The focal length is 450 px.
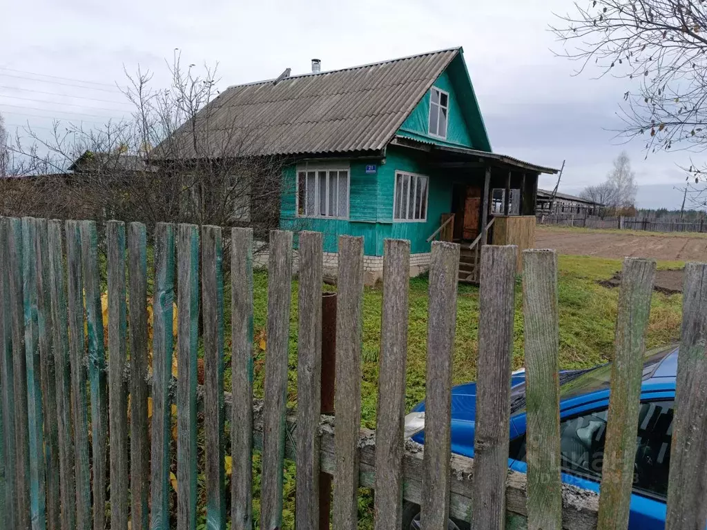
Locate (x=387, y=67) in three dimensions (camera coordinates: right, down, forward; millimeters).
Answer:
(1107, -6406, 14602)

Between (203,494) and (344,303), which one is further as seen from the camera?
(203,494)

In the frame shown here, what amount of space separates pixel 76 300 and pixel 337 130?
10927mm

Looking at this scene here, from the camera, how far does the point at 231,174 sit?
655cm

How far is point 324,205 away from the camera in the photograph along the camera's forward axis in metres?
12.3

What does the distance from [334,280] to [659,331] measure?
20.7 feet

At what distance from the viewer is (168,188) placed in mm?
5852

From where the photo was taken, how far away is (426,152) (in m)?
12.3

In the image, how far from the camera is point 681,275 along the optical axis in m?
15.3

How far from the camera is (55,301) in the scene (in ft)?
7.36

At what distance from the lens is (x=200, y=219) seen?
5816 millimetres

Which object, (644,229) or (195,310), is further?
(644,229)

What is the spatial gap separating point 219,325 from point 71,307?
1004mm

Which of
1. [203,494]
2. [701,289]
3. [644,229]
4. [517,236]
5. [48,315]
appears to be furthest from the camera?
[644,229]

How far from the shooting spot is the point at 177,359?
1764 mm

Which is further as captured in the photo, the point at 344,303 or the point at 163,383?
the point at 163,383

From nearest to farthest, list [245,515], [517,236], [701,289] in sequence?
[701,289] → [245,515] → [517,236]

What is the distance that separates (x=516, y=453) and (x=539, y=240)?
30256mm

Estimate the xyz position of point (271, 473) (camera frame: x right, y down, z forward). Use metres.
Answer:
(-0.28, 0.72, 1.55)

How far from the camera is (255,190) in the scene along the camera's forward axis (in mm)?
7805

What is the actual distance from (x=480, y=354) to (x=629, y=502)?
448 mm

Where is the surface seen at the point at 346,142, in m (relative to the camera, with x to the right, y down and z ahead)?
(-0.17, -3.13, 11.52)

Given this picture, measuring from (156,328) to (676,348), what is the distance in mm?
2595
